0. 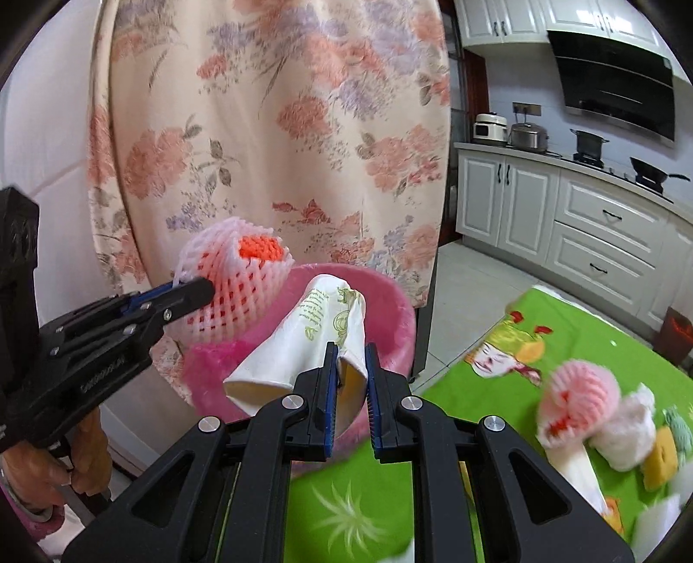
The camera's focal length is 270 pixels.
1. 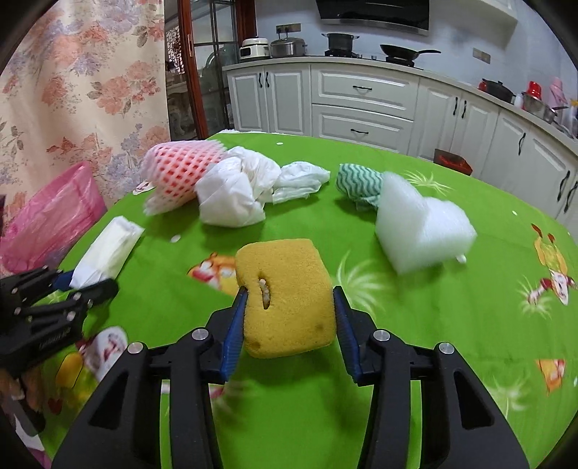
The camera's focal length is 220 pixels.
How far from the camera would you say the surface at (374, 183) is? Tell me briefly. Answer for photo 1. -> I'd say 188 millimetres.
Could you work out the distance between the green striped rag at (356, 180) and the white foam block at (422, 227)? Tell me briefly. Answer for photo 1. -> That's roughly 88 millimetres.
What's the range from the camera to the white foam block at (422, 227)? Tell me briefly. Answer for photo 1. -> Around 122 millimetres.
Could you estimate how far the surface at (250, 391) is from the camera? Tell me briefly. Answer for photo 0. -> 111 millimetres from the camera.
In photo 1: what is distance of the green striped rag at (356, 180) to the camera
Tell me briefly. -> Depth: 194 millimetres.
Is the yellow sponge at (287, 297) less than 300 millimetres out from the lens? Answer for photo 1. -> Yes.
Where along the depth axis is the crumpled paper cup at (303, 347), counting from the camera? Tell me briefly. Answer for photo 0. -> Roughly 124 millimetres.
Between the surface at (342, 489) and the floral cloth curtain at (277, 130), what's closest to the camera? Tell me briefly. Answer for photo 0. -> That would be the surface at (342, 489).
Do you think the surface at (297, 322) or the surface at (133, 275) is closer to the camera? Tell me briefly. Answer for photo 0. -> Should be the surface at (297, 322).
